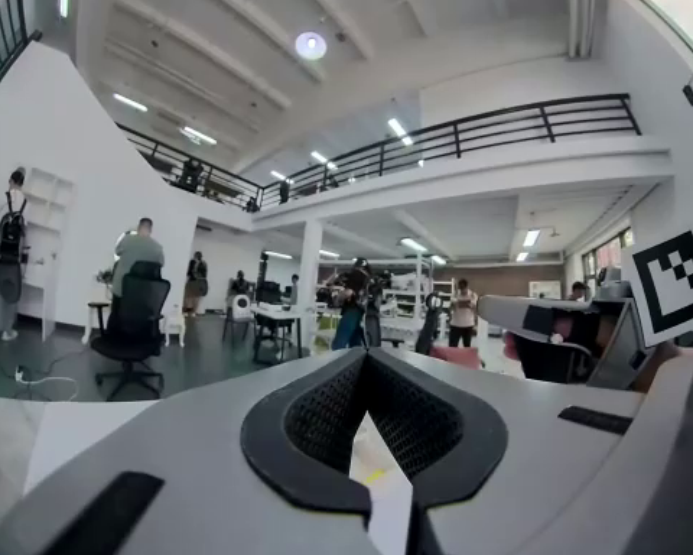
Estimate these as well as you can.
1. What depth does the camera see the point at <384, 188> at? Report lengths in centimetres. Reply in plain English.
In this image, the depth of the point at <384, 188> is roughly 294.7 cm.
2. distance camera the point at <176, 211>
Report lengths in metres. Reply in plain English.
In this image, the depth of the point at <176, 211> is roughly 2.883 m.
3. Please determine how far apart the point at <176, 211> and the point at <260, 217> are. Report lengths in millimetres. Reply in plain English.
The estimated distance from the point at <260, 217> to the point at <176, 211> is 2161 mm.
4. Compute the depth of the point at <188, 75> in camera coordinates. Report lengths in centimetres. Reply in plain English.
The point at <188, 75> lies at roughly 349.7 cm from the camera.
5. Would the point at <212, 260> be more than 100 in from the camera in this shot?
Yes.
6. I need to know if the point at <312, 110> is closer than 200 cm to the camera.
No.
